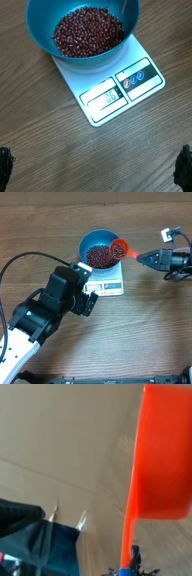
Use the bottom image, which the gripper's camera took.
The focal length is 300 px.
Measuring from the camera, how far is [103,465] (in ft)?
3.432

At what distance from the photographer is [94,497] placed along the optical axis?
1.041 m

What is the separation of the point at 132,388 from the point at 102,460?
265 millimetres

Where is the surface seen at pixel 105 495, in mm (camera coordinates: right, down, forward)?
(35, 48, 920)

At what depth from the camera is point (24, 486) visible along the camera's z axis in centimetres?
103.0

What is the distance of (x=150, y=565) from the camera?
1.663ft

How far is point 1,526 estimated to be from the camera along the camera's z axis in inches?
13.26

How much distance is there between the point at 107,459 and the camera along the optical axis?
1040 mm

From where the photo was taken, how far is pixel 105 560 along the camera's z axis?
73.5 cm

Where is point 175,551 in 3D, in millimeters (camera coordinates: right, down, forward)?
(124, 112, 448)

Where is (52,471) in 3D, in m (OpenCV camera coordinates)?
(-0.142, -0.027, 1.025)

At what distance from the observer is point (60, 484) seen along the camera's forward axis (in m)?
1.045

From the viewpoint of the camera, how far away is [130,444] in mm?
859

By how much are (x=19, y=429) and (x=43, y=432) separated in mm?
71
